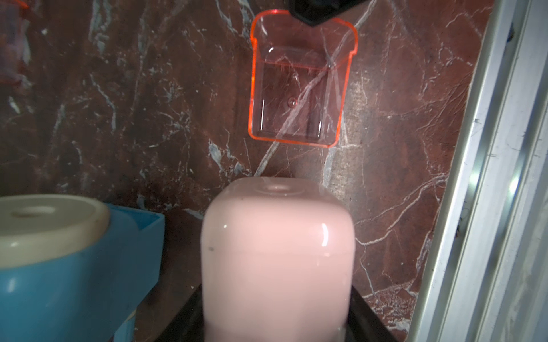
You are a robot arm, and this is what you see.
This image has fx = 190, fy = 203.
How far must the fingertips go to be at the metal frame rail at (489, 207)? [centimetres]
roughly 16.9 centimetres
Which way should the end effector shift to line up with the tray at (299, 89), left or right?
right
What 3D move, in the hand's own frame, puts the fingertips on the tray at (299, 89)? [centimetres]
1.8 centimetres right, 7.4 centimetres up and 7.9 centimetres forward
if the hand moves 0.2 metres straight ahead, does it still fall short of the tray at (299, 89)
no
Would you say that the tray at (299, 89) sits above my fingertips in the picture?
yes
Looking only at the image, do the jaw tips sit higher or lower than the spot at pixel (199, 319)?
higher
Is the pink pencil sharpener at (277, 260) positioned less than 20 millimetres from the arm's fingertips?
no
